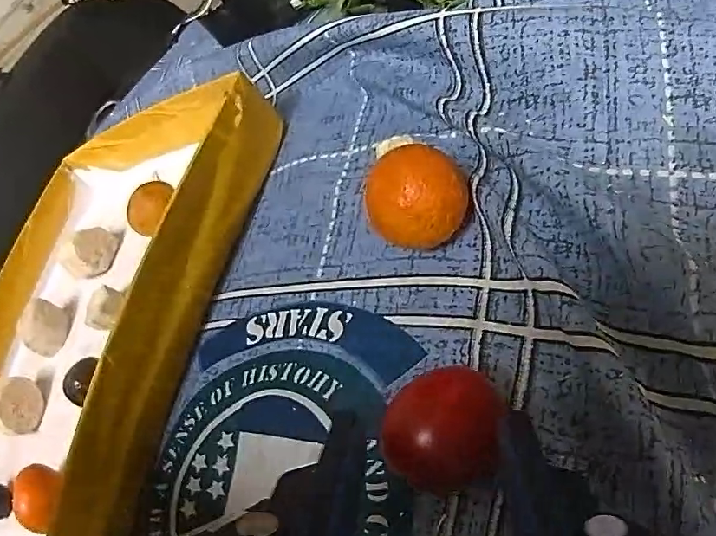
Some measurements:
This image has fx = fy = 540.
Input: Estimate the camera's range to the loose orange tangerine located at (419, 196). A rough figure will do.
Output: 6 in
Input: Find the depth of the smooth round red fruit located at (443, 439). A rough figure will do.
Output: 5 in
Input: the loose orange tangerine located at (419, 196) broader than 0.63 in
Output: Yes
